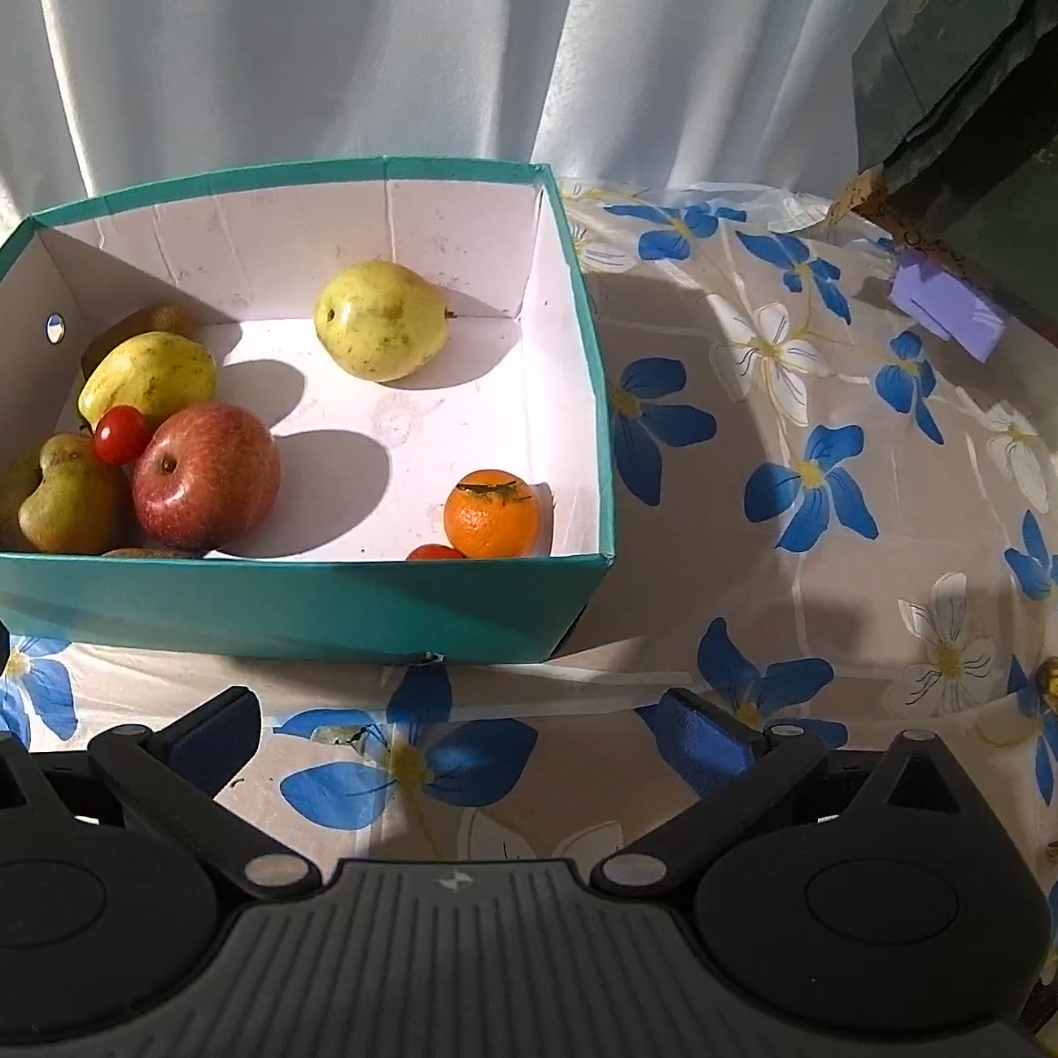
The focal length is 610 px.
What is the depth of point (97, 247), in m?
0.268
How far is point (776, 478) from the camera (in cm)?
30.0
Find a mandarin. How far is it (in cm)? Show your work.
Position in the image: (493, 513)
Edges: (442, 514), (541, 514)
Span in pixels = 541 − 442 = 99 px
Real span ≈ 4.1 cm
Depth = focal length × real span / span in pixels = 610 × 4.1 / 99 = 25.3 cm
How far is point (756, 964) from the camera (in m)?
0.039
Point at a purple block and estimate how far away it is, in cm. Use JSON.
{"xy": [945, 306], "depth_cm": 26.6}
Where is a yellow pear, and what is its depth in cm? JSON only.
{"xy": [381, 320], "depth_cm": 27.3}
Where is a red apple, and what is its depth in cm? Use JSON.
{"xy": [204, 477], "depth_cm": 22.8}
